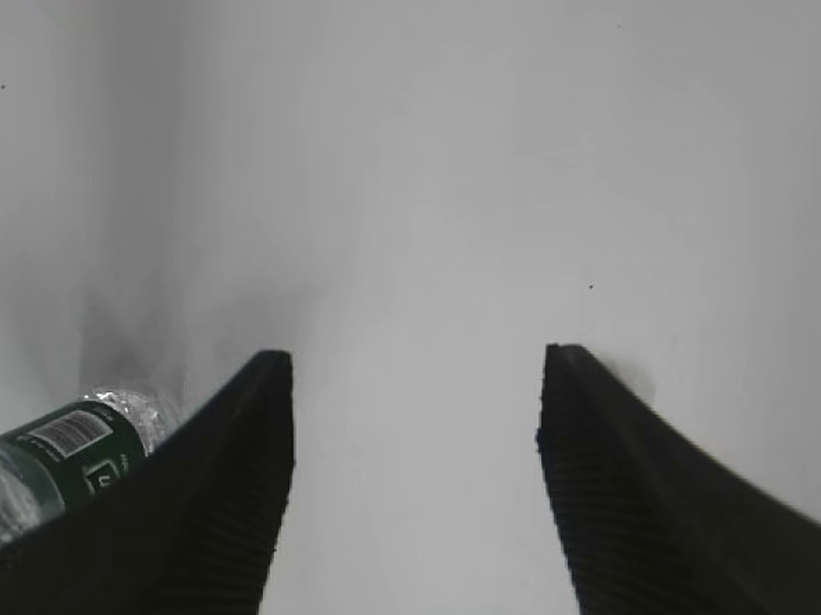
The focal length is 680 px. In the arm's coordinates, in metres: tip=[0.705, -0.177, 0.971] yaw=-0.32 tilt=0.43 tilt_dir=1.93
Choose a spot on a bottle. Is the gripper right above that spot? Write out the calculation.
Bottle: at (46, 468)
Going straight down, the gripper lands at: (529, 273)
Error right in the picture ≈ -0.190 m
Error up in the picture ≈ -0.078 m
Picture right, in the arm's axes = (cos(yaw), sin(yaw)) = (cos(-0.32), sin(-0.32)) = (0.949, -0.315)
Picture up, in the arm's axes = (-sin(yaw), cos(yaw)) = (0.315, 0.949)
Move = error right · picture right + error up · picture up = -0.190 · (0.949, -0.315) + (-0.078) · (0.315, 0.949) = (-0.205, -0.014) m
Goal = tip + move = (0.705, -0.177) + (-0.205, -0.014) = (0.500, -0.191) m
Distance to move = √((-0.205)² + (-0.014)²) = 0.205 m
Lined up (within 0.02 m)? 0.205 ≥ 0.02, so no
